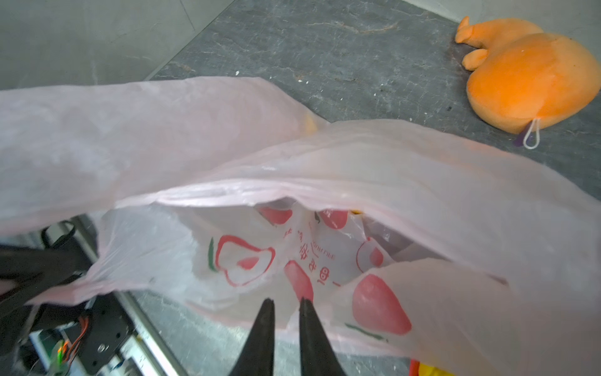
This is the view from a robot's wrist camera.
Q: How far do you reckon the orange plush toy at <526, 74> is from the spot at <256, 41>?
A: Approximately 17.2 inches
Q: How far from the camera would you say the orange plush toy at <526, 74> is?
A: Approximately 10.2 inches
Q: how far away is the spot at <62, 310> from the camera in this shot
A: Approximately 10.9 inches
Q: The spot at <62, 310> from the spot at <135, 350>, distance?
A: Approximately 4.2 inches
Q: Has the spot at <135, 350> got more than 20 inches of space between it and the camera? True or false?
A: False
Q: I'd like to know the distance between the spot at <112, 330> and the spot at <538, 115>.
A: Approximately 24.3 inches
